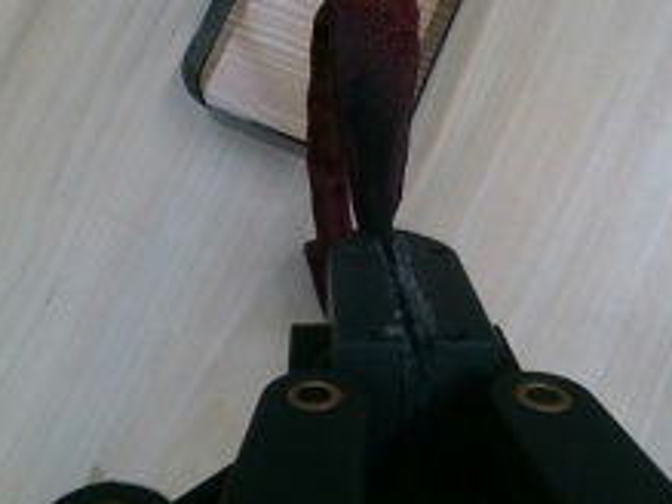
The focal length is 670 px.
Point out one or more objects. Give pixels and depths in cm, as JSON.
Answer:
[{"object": "strap", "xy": [363, 109], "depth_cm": 12.2}]

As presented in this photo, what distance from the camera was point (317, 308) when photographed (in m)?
0.29

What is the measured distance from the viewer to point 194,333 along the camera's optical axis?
0.30 metres

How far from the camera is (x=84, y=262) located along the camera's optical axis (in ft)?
0.99

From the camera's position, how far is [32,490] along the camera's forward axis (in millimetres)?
294

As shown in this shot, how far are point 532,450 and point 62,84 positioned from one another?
0.991ft

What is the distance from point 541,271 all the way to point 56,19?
0.831ft

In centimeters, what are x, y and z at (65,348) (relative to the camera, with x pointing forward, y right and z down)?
(29.9, -12.2, 4.4)

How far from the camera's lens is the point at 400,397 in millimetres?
83

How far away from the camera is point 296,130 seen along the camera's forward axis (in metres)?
0.29

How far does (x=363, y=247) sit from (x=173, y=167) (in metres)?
0.20

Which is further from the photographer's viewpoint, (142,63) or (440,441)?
(142,63)

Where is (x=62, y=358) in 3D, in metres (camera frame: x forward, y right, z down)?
(0.299, -0.123, 0.048)

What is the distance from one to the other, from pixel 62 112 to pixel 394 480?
10.97 inches

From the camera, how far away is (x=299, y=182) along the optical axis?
300mm

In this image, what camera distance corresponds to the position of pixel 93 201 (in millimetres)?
304

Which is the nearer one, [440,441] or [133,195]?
[440,441]
